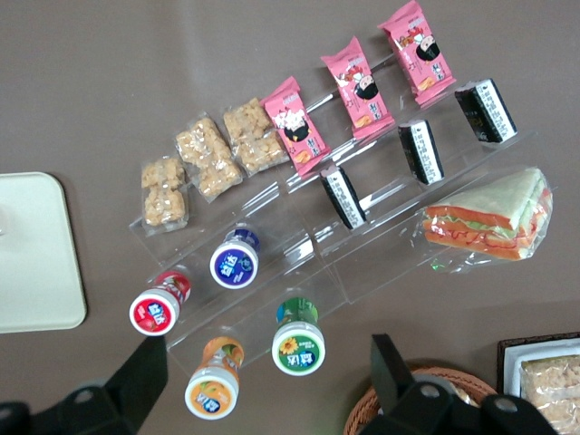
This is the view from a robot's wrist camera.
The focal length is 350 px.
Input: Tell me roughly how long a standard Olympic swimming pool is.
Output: A standard Olympic swimming pool is 50 metres long.
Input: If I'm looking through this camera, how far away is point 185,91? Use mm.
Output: 522
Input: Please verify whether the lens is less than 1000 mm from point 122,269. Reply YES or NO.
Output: YES
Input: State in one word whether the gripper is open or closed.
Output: Open
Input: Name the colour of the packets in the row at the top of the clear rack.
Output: The packets are pink.
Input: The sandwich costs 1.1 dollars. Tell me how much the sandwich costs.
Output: The sandwich costs 1.1 dollars.
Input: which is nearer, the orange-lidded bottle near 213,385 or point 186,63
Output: orange-lidded bottle near 213,385
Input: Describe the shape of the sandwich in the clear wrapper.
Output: The sandwich is roughly triangular.
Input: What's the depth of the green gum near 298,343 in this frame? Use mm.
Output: 357
